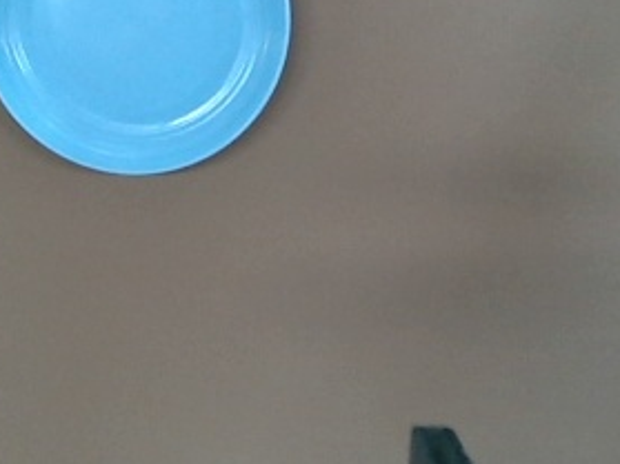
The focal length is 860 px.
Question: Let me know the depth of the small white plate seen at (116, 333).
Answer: This image doesn't seem to have a small white plate in it.

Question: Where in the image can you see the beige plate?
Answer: I can't find the beige plate in this picture.

